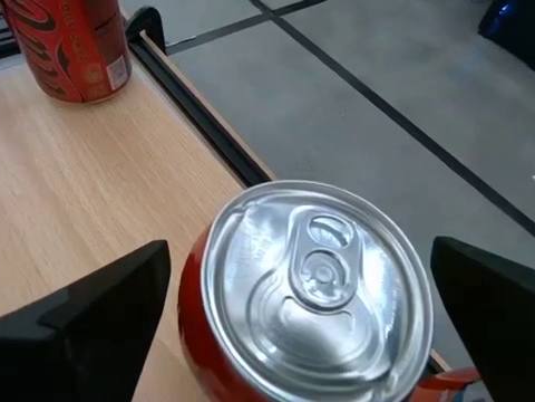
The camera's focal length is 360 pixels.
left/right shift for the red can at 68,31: Left 4.9 inches.
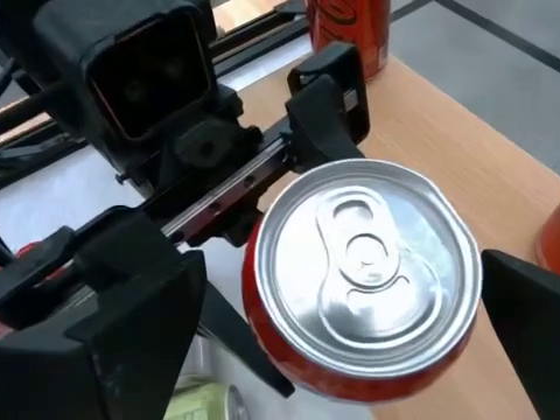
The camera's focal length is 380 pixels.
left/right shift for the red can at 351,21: Right 0.8 inches.
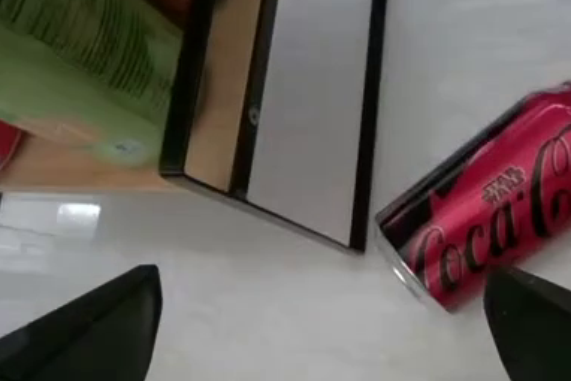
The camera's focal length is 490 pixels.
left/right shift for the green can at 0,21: Left 3.6 inches.
